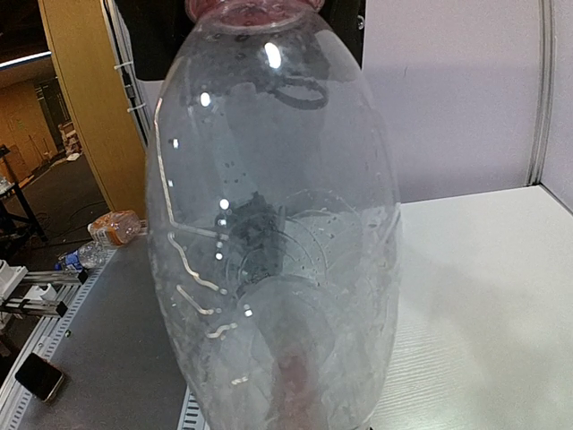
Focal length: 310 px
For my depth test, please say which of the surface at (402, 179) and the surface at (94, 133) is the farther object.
The surface at (94, 133)
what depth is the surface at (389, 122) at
Approx. 27.2 in
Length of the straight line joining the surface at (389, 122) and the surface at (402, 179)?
Approx. 6.4 in
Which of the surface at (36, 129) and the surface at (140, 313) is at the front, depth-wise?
The surface at (140, 313)
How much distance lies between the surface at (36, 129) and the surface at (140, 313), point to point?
Approx. 237.0 in
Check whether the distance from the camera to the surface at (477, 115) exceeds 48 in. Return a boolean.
False
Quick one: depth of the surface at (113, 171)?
Approx. 57.2 in
